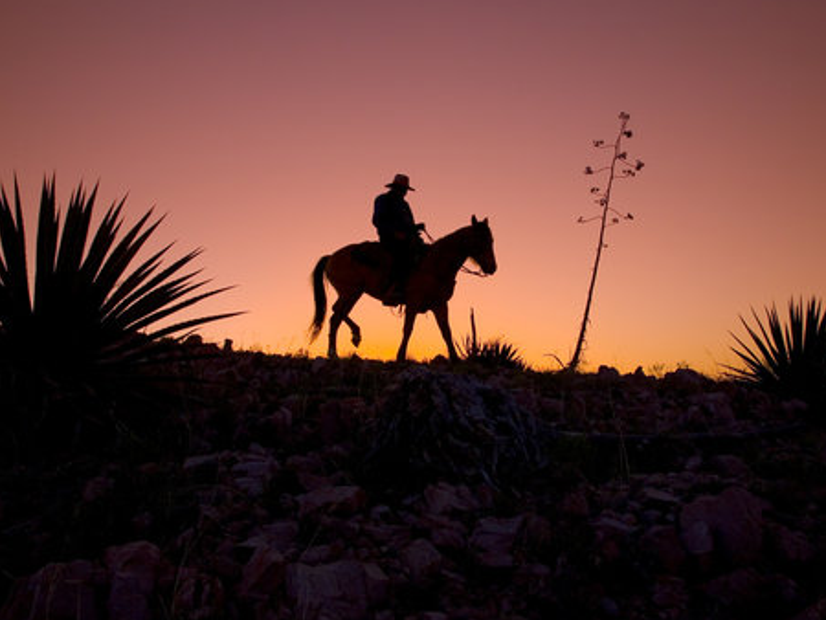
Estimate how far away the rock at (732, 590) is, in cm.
335.0
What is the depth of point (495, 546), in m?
3.660
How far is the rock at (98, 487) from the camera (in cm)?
427.7
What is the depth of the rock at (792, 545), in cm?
367.2
